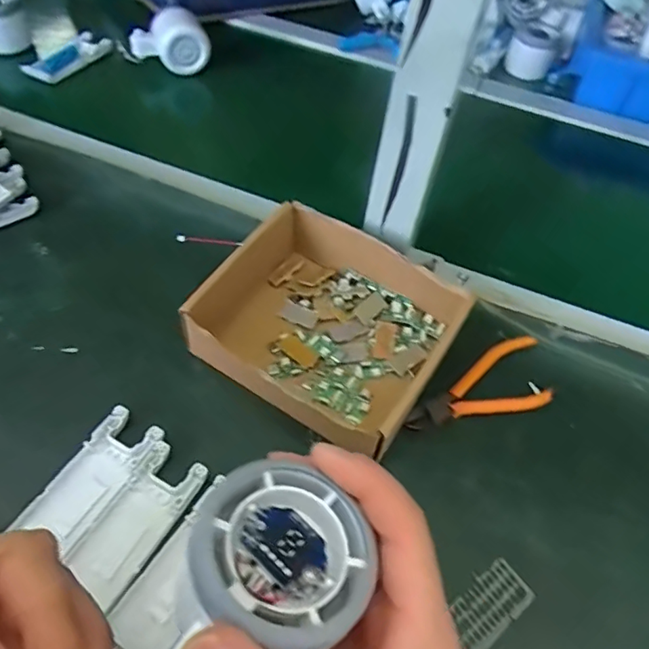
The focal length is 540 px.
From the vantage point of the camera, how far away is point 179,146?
0.897m

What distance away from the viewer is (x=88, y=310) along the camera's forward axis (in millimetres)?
413

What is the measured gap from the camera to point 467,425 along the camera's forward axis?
38.0 centimetres

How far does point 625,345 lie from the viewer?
0.417 metres

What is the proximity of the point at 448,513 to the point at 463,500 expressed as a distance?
0.014 m

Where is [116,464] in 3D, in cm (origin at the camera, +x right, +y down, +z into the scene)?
(-13.3, 8.9, 34.5)

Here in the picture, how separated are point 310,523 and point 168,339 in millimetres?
263

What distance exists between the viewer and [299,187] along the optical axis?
4.081 feet

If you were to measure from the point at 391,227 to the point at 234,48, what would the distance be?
0.476 metres

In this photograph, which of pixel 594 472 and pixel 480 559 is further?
pixel 594 472

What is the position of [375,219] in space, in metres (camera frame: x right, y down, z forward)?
(0.040, -0.082, 0.422)

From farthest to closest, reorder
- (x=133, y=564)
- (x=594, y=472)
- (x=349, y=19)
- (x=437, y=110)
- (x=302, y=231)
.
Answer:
(x=349, y=19) > (x=302, y=231) > (x=594, y=472) > (x=437, y=110) > (x=133, y=564)

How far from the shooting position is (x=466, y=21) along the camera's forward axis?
296mm

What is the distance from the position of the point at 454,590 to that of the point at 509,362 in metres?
0.171

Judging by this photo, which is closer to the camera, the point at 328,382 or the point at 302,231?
the point at 328,382

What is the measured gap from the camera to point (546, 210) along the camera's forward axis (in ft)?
2.562

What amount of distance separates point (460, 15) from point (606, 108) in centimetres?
44.7

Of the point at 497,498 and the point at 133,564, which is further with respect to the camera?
the point at 497,498

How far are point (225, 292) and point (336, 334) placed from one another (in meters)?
0.089

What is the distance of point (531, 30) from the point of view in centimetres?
67.6

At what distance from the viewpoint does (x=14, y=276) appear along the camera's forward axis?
438 millimetres

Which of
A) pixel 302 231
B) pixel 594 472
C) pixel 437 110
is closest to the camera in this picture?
pixel 437 110

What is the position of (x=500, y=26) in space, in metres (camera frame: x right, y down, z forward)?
(0.226, -0.382, 0.692)
